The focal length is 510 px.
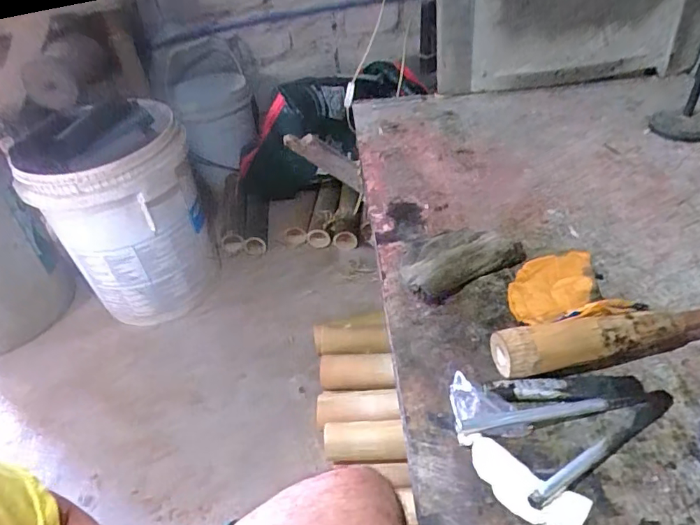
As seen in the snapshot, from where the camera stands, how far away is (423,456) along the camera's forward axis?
1.564 feet

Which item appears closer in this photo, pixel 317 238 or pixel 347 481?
pixel 347 481

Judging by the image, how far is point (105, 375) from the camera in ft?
4.123

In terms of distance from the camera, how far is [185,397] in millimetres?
1199

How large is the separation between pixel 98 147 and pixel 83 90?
19.9 centimetres

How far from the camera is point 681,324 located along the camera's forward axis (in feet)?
1.747

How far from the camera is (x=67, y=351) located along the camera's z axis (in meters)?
1.297

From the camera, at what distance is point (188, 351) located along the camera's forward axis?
1310mm

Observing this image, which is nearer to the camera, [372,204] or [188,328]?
[372,204]

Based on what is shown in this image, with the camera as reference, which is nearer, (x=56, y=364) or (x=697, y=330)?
(x=697, y=330)

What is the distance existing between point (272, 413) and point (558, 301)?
0.751 metres

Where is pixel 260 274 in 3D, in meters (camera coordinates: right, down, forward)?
(-0.269, 0.035, 1.519)

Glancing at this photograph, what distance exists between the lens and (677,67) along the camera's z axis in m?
1.073

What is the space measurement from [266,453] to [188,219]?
23.59 inches

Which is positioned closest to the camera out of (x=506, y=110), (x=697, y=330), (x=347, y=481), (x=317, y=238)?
(x=347, y=481)

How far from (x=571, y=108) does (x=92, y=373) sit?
126.1 cm

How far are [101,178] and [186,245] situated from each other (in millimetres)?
282

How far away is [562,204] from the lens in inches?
30.10

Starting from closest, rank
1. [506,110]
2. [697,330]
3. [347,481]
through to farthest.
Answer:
1. [347,481]
2. [697,330]
3. [506,110]

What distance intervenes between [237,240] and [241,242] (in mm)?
17

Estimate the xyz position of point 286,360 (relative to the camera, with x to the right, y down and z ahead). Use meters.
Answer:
(-0.162, 0.247, 1.281)

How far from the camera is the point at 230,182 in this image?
1.829 m

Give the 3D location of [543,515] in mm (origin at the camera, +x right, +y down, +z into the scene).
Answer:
(161, 209, 420)
